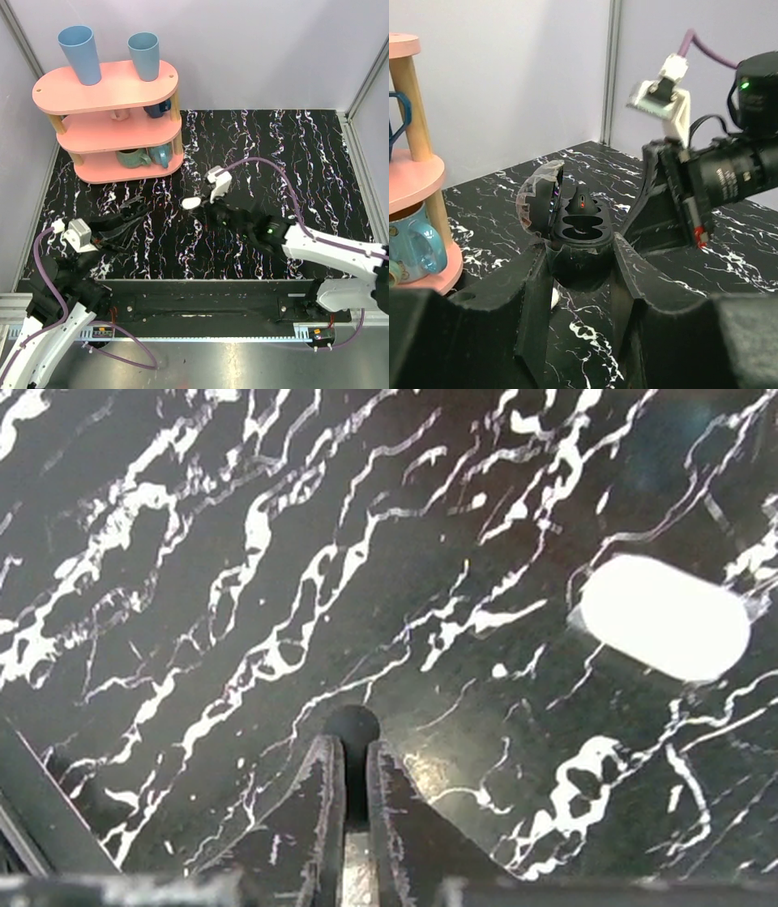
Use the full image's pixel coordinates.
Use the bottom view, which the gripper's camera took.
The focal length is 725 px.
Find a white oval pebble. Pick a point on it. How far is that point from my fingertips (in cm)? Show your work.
Where the fingertips would meet: at (355, 757), depth ≈ 14.9 cm
White oval pebble: at (665, 620), depth ≈ 30.2 cm
Ahead = object depth − fingertip depth = 30.2 − 14.9 = 15.3 cm
Right of the fingertips ≈ 12.8 cm
Down from the fingertips ≈ -3.7 cm
Total distance = √(ahead² + right² + down²) = √(15.3² + 12.8² + (-3.7)²) = 20.3 cm
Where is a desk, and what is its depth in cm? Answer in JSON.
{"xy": [137, 526], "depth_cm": 42.6}
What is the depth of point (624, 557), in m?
0.32
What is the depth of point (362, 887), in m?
0.32
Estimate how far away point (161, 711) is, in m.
0.38
